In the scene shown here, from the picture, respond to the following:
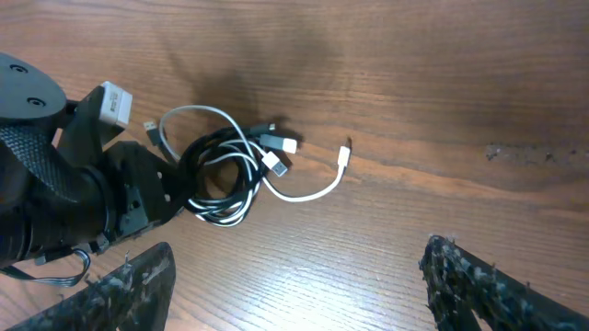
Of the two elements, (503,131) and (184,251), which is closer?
(503,131)

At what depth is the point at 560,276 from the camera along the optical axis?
0.713ft

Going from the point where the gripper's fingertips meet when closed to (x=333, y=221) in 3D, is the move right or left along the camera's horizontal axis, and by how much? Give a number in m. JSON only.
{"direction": "right", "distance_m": 0.040}

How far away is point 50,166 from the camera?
14.9 cm

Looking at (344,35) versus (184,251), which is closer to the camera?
(344,35)

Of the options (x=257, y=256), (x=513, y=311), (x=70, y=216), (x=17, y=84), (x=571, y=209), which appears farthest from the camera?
(x=257, y=256)

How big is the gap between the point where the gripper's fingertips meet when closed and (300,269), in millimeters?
203

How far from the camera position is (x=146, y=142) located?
0.390 meters

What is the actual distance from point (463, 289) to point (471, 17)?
0.287m

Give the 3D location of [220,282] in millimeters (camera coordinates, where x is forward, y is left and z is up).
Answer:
(314, 75, -125)

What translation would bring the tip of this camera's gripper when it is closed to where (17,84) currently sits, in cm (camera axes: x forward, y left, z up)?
(4.3, 12.8, 7.2)

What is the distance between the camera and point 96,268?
0.380 meters

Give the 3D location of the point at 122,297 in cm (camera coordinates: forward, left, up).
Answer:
(7.0, 4.0, -3.2)

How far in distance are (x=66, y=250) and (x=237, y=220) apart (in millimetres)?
153

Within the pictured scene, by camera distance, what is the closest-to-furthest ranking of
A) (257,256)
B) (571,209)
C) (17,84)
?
(17,84)
(571,209)
(257,256)

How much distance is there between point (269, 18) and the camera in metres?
0.357

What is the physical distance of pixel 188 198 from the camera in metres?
0.296

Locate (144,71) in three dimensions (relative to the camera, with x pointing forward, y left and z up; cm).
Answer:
(41.9, 20.8, 13.1)

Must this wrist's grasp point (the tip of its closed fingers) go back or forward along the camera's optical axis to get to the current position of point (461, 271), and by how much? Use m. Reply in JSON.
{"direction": "back", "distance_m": 0.018}

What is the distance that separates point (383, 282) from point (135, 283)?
0.231 metres

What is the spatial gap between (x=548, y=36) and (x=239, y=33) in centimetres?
31.0

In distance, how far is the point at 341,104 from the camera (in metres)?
0.304

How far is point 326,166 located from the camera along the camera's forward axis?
0.297 meters

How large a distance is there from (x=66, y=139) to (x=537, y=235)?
0.372 metres

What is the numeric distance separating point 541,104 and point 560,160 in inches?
1.88

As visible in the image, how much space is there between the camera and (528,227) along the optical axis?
22.9cm
